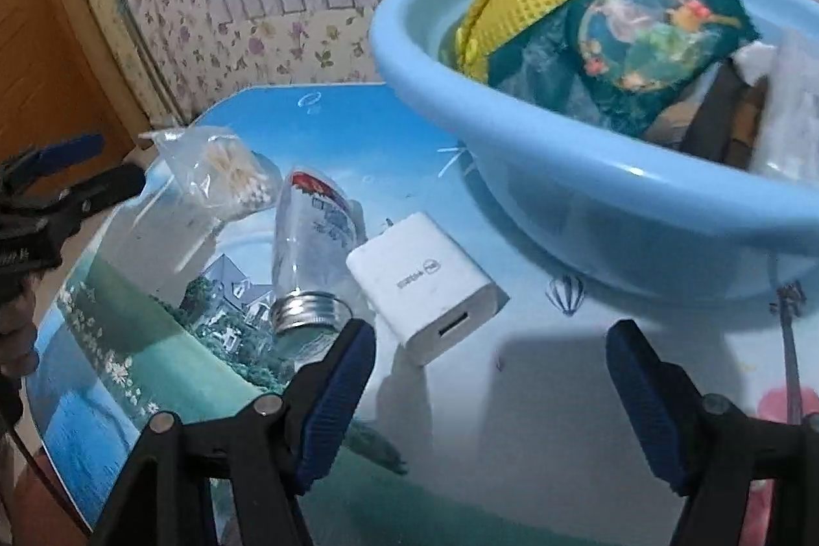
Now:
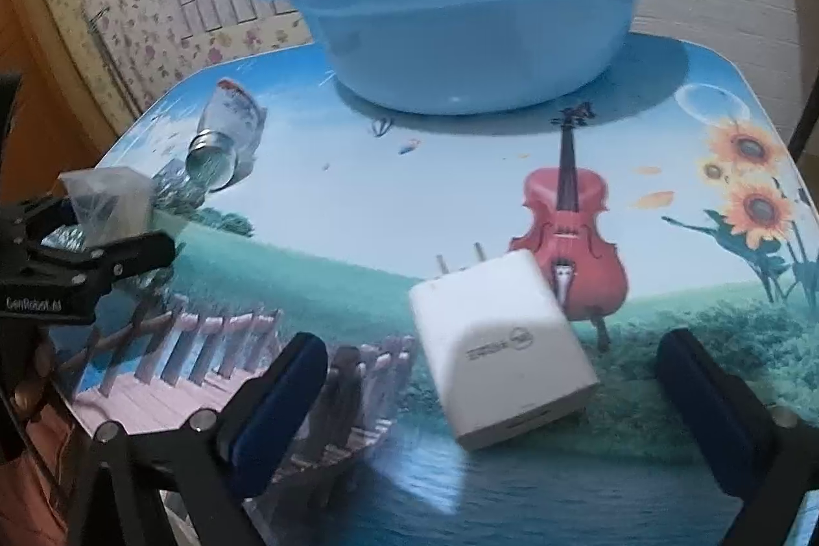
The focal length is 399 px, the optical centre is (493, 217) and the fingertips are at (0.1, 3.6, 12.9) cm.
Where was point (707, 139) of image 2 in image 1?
out of view
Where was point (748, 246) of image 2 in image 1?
out of view
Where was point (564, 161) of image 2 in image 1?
[789, 378]
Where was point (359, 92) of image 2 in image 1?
[533, 236]
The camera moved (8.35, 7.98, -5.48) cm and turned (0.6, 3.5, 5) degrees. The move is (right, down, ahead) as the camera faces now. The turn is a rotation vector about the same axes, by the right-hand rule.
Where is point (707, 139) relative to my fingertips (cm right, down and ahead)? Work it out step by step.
In image 1: out of view, so can't triangulate
Depth by eye ≈ 18.2 cm
Right of the camera ≈ 11.1 cm
Down from the camera ≈ -4.0 cm
From the fingertips = (right, down, depth) − fingertips = (11.1, -4.0, 18.2) − (0.1, 3.6, 12.9) = (11.0, -7.6, 5.3) cm
Between the fingers? no
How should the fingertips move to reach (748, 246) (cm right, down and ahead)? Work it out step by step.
In image 1: out of view, so can't triangulate
Depth by eye ≈ 13.5 cm
Right of the camera ≈ 10.2 cm
Down from the camera ≈ 1.2 cm
From the fingertips = (right, down, depth) − fingertips = (10.2, 1.2, 13.5) − (0.1, 3.6, 12.9) = (10.1, -2.4, 0.6) cm
Between the fingers? no
